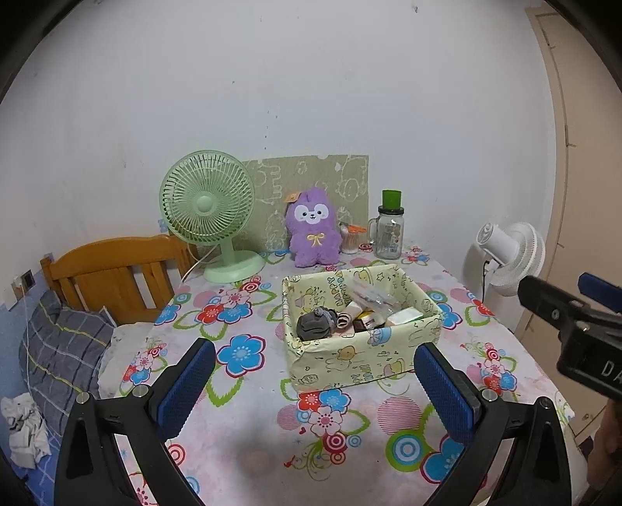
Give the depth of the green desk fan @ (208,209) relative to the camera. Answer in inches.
17.5 in

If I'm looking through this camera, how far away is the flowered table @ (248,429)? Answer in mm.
238 mm

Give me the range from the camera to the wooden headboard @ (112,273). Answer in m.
0.667 m

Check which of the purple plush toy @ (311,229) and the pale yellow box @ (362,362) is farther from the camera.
the purple plush toy

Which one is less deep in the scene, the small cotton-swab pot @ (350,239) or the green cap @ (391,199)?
the green cap

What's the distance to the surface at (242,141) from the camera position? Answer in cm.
58.9 cm

